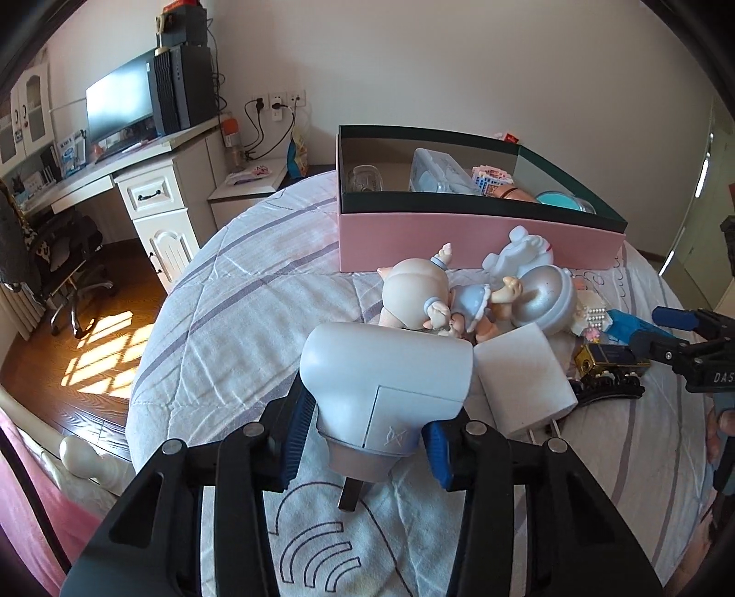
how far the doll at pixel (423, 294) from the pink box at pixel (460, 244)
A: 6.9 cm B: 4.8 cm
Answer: A
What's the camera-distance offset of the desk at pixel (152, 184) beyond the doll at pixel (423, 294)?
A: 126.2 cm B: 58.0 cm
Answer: B
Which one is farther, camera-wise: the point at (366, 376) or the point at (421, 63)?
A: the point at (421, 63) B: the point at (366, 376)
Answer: A
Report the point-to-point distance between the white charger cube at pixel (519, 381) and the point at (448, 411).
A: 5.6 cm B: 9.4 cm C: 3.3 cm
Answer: A
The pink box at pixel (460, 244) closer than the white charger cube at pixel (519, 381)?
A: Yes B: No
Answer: B
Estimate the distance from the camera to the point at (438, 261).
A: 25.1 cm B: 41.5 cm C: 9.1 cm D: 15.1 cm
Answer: D
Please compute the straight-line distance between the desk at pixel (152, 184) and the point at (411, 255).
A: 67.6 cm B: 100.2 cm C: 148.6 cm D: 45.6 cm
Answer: B
